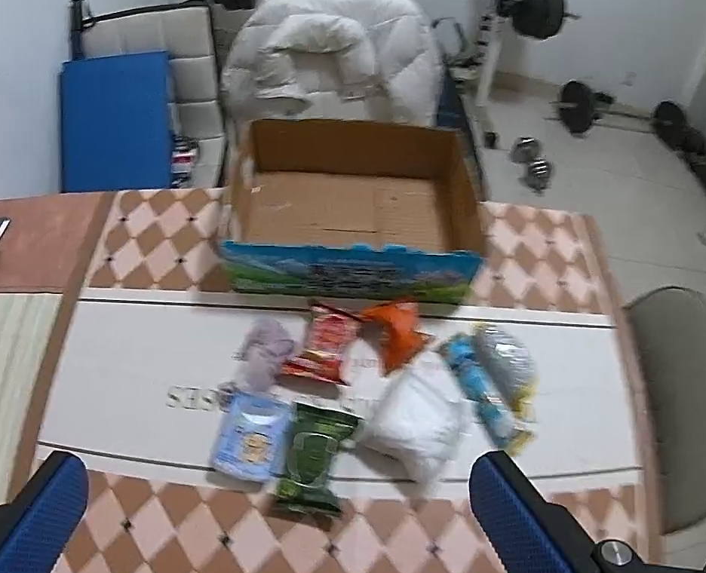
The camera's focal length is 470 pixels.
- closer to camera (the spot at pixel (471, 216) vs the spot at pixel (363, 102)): The spot at pixel (471, 216)
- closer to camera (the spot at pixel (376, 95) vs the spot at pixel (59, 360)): The spot at pixel (59, 360)
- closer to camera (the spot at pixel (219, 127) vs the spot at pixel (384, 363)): The spot at pixel (384, 363)
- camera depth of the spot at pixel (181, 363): 22.0 inches
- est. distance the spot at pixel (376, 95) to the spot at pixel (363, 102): 2.0 inches
